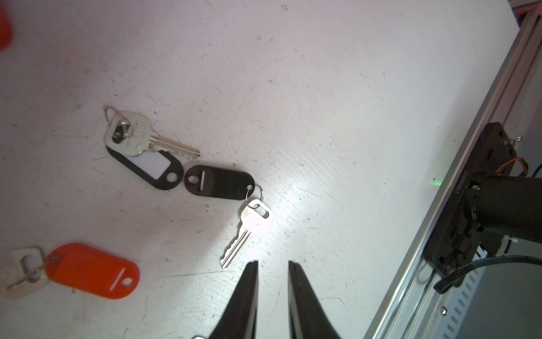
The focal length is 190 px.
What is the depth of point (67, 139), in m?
0.110
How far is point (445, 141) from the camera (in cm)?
22.6
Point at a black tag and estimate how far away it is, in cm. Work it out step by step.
Pixel: (207, 181)
Opposite edges: (184, 177), (254, 188)
Size in pixels = sqrt((254 - 184)**2 + (188 - 177)**2) = 71 px
True size ~ 5.0 cm
Distance from the camera = focal length * true size / size in pixels = 190 * 5.0 / 71 = 13.4 cm
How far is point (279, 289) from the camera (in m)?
0.158
